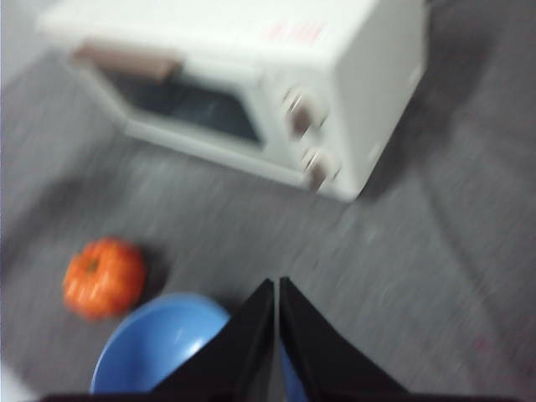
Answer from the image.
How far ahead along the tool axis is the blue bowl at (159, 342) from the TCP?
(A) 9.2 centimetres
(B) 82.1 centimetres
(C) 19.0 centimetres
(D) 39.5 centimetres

C

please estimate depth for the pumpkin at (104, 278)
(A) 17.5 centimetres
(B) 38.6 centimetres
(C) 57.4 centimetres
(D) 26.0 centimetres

B

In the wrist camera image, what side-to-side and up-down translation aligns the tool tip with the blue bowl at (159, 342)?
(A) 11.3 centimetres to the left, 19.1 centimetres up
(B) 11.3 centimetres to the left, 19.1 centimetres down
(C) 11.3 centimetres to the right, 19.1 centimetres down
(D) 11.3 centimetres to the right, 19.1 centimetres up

B

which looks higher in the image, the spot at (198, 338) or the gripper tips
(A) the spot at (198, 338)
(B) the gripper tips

B

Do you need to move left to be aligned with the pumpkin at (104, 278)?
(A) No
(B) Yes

B

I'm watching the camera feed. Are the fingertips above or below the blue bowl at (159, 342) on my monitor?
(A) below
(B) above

B

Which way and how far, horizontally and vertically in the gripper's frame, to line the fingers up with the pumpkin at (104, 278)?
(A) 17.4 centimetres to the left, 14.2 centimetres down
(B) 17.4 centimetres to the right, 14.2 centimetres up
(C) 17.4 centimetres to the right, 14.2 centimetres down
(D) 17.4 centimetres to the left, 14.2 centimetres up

A

